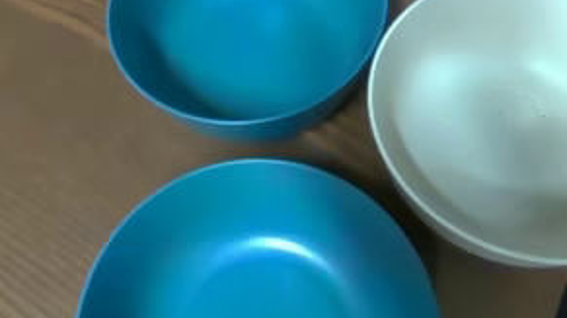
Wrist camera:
> How far back from the lens is the spot at pixel (476, 143) (meters)? Reply in plain English.
Along the camera's viewing axis, the spot at pixel (476, 143) is 0.394 m out.
> Give me the range from the camera to the spot at pixel (417, 313). In meters, please. Reply in plain English.
The scene depth at the spot at pixel (417, 313) is 0.305 m.
> please estimate depth for the spot at pixel (254, 256)
In meters, please. Reply in plain English.
Looking through the camera, the spot at pixel (254, 256) is about 0.365 m away.
> In this photo, does the spot at pixel (271, 309) lie less than 0.2 m from the point the shot was taken from?
nope
